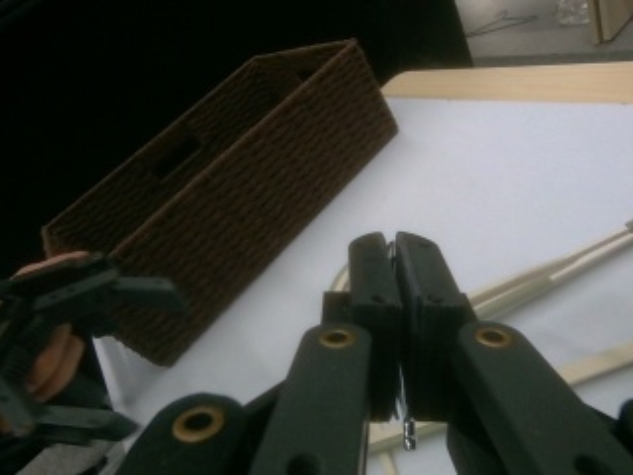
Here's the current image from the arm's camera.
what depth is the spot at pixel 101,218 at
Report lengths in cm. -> 59.9cm
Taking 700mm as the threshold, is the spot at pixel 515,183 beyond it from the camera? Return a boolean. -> false
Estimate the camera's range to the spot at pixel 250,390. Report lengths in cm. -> 35.4cm
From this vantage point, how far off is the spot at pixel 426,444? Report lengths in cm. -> 24.7cm
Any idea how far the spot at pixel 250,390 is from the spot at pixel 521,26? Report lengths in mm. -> 2176mm
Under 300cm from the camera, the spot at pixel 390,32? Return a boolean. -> true
